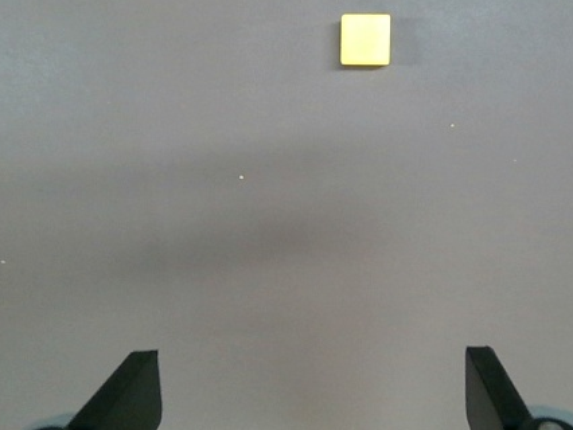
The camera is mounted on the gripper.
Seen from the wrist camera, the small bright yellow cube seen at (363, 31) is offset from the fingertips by 3.1 centimeters to the right.
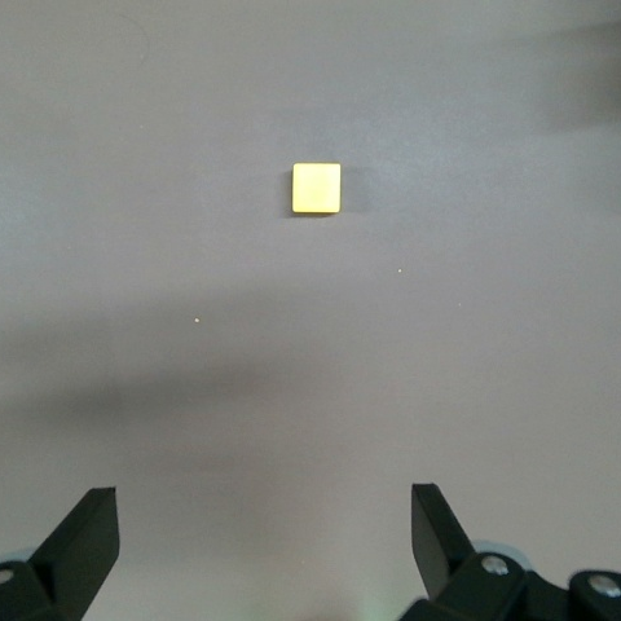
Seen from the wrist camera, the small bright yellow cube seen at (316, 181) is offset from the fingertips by 3.3 centimeters to the right.
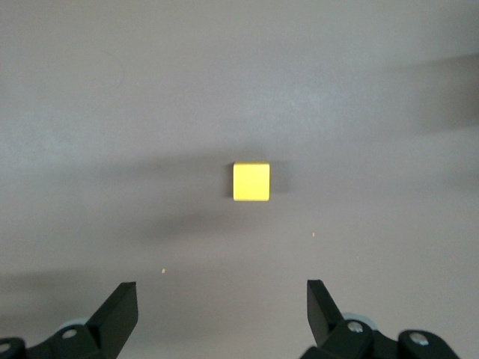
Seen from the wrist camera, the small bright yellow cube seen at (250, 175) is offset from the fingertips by 2.5 centimeters to the right.
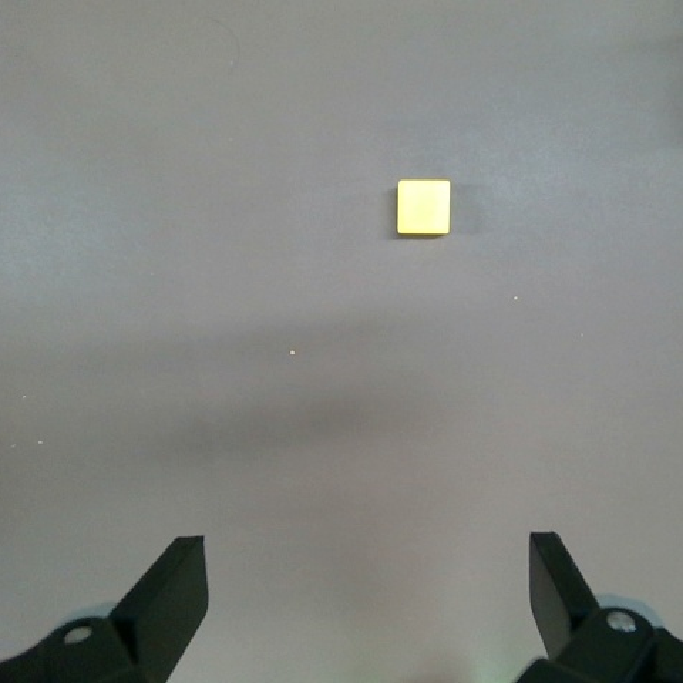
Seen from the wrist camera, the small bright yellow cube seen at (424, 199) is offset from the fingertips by 3.3 centimeters to the right.
